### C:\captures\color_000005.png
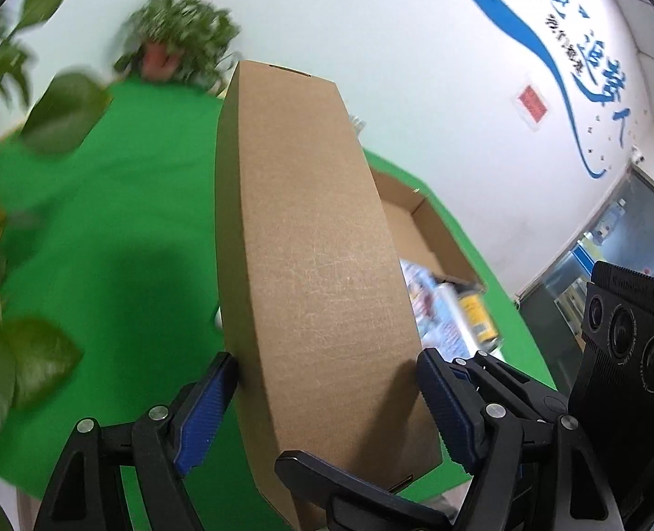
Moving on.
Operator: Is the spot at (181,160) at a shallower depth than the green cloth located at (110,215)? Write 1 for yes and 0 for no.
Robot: 0
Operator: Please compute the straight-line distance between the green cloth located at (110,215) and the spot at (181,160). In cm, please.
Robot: 17.6
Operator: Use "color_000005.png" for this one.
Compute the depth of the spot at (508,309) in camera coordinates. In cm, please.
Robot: 66.6
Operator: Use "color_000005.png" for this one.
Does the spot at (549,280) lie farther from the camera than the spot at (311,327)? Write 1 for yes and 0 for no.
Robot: 1
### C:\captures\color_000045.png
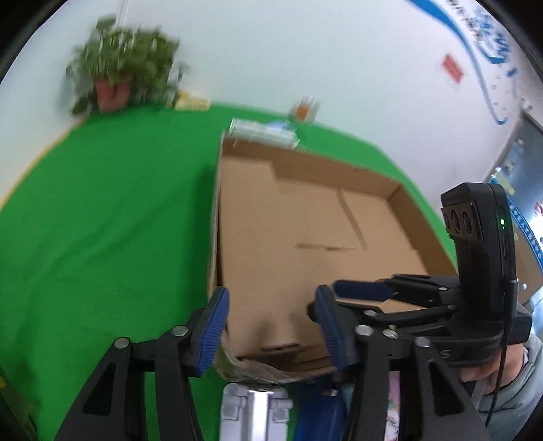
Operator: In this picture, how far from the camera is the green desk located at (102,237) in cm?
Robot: 20.3
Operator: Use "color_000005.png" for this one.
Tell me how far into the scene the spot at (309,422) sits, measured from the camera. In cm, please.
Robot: 9.9
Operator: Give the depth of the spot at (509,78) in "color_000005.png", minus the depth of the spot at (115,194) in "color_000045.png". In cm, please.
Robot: 77.7
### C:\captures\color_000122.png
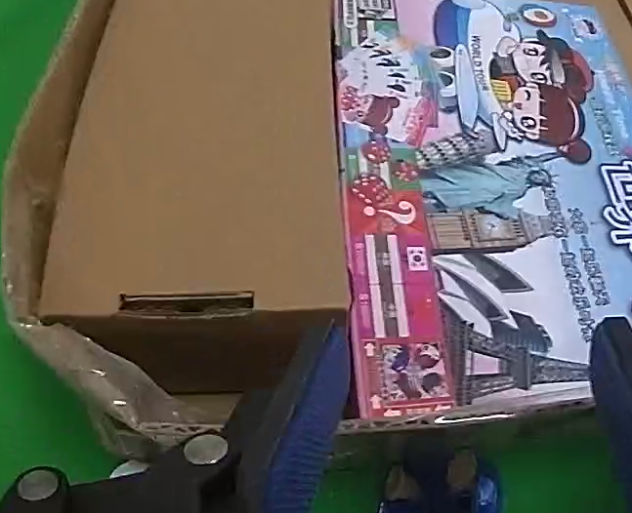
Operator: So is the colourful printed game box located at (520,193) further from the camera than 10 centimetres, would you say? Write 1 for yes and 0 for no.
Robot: 1
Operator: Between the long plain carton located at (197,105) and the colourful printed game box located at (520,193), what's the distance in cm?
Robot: 12.4
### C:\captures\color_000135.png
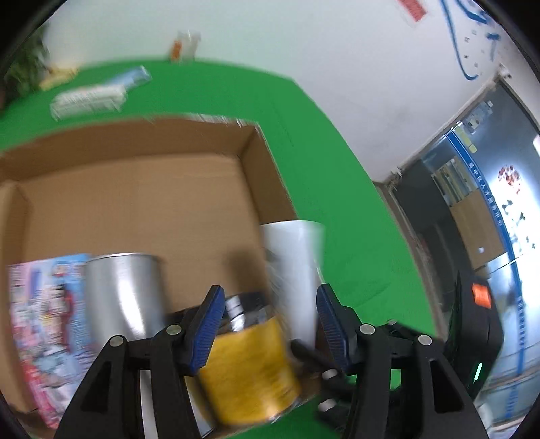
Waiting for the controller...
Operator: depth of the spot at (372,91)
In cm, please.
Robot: 86.5
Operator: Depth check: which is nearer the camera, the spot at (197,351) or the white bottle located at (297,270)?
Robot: spot at (197,351)
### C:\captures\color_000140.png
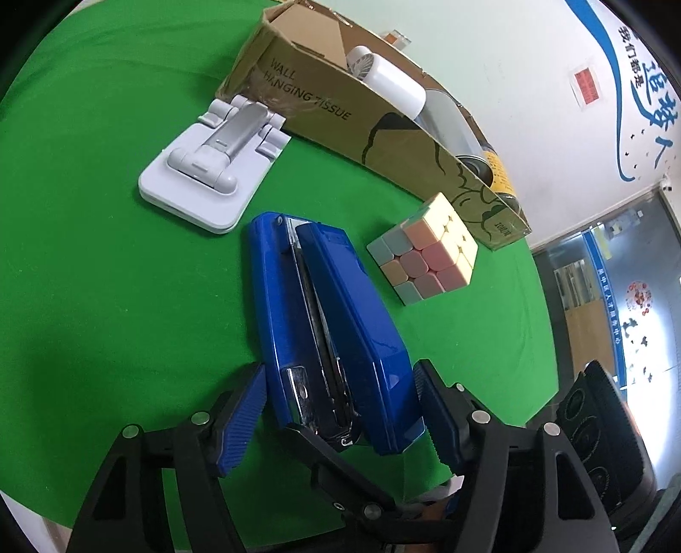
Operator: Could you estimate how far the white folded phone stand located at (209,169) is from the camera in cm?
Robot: 13.5
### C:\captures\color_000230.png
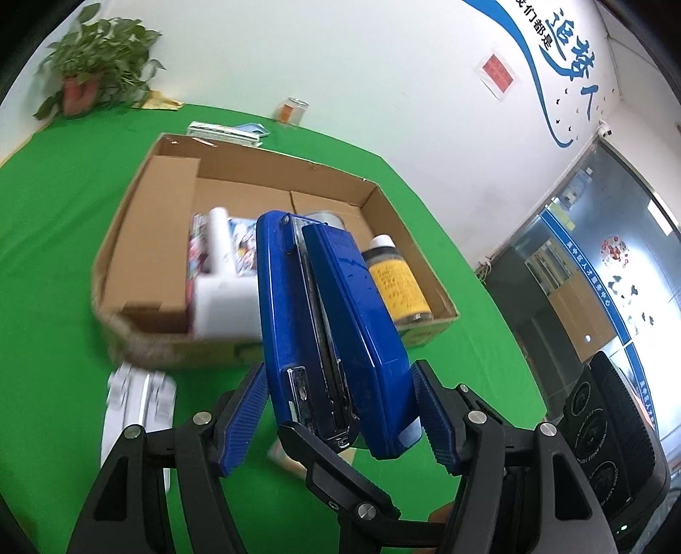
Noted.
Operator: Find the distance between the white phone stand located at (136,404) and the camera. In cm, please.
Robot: 16.5
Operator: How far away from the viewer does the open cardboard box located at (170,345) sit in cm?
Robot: 17.1
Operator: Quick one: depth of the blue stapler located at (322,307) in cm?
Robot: 13.7
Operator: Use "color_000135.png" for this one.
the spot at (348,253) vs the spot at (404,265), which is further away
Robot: spot at (404,265)
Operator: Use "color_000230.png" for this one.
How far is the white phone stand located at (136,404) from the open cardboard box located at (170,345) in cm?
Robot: 7.6
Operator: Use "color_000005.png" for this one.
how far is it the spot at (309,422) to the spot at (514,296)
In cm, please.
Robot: 315.0
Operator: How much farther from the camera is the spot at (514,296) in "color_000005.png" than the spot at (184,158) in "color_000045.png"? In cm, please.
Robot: 215.8
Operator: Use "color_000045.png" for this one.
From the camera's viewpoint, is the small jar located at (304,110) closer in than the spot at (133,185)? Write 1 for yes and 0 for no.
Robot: 0
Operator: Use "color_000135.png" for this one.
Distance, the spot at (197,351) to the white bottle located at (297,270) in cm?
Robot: 12.8
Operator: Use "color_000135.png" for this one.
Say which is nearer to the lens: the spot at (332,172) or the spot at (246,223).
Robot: spot at (246,223)
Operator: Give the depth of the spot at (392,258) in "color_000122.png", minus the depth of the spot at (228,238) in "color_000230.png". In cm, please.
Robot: -5.3
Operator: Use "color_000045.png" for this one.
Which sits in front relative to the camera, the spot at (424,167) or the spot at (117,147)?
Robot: spot at (117,147)
